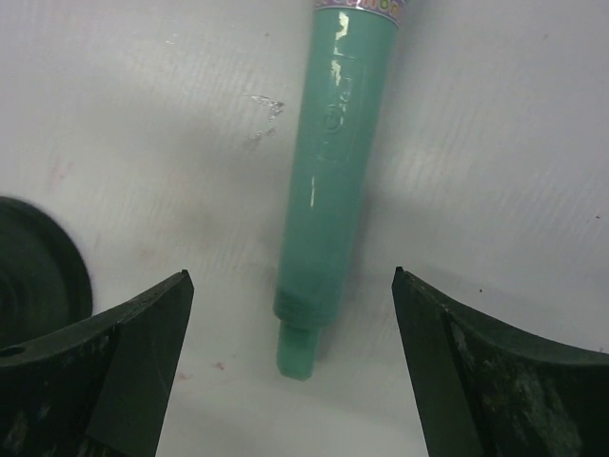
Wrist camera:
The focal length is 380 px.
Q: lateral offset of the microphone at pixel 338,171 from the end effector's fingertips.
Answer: Right 0.019 meters.
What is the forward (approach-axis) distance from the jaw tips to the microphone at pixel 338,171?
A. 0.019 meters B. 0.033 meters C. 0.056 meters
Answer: B
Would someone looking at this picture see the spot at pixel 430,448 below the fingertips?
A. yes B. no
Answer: A
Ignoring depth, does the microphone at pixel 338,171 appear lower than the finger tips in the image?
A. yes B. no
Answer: B
